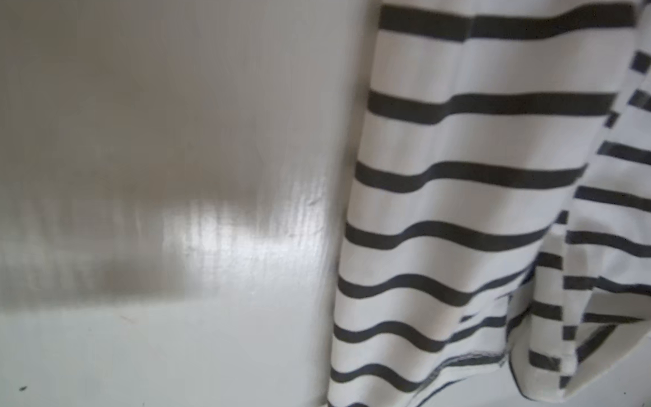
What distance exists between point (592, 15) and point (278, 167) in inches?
3.41

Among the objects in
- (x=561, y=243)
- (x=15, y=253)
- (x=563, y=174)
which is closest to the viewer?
(x=15, y=253)

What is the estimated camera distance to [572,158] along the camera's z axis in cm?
11.1

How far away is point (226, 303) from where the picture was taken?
0.401ft

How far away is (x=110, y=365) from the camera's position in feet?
0.37

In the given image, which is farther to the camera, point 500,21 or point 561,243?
point 561,243

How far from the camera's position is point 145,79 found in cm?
8.8

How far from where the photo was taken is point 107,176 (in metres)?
0.09

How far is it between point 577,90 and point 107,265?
134 mm

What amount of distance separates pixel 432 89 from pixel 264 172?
5.0 cm

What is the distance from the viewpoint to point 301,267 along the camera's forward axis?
0.13m

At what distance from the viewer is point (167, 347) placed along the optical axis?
12.0 cm

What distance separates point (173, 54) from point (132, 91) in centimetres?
1.3

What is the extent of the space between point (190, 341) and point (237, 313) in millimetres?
18

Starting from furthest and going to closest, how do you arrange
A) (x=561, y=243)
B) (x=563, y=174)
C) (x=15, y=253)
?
(x=561, y=243) > (x=563, y=174) > (x=15, y=253)

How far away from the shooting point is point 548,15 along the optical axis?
10.3 centimetres

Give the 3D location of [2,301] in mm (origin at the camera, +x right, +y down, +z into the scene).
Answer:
(-86, 24, 94)

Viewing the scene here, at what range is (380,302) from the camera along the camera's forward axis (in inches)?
5.15

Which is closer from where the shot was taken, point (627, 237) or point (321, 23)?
point (321, 23)

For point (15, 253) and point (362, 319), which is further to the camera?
point (362, 319)

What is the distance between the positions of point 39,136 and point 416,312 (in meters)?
0.12

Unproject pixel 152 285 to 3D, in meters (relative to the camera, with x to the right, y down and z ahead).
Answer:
(-0.052, 0.023, 0.109)

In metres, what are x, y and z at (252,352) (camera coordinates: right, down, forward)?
(-0.027, 0.052, 0.135)
